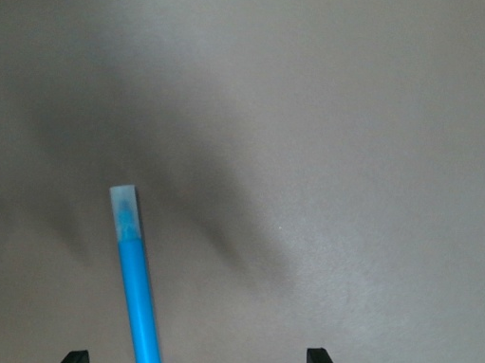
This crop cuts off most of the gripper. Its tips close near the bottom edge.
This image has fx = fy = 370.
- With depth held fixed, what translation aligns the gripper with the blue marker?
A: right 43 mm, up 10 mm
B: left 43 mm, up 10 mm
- B
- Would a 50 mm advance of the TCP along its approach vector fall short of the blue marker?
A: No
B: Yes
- B
